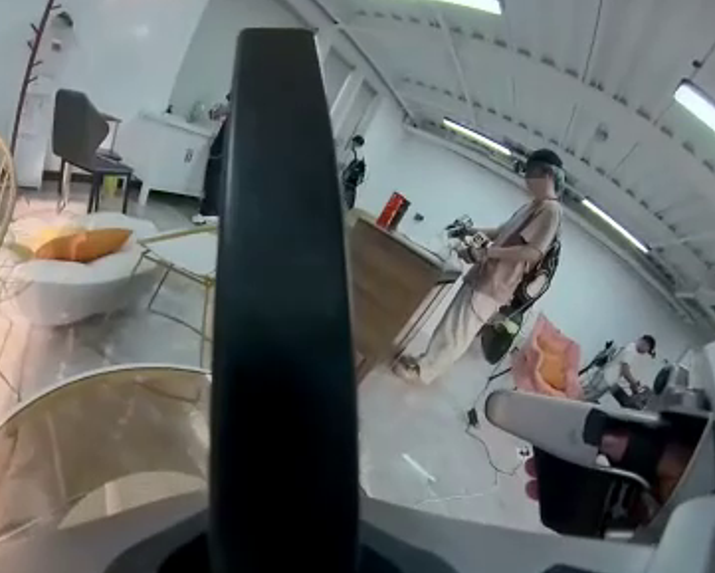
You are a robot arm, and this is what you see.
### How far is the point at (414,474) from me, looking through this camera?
124 cm from the camera.

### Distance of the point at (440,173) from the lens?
The point at (440,173) sits about 530 cm away.

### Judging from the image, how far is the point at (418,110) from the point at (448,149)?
They're about 83 cm apart.

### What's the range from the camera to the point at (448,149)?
That's 522 cm.

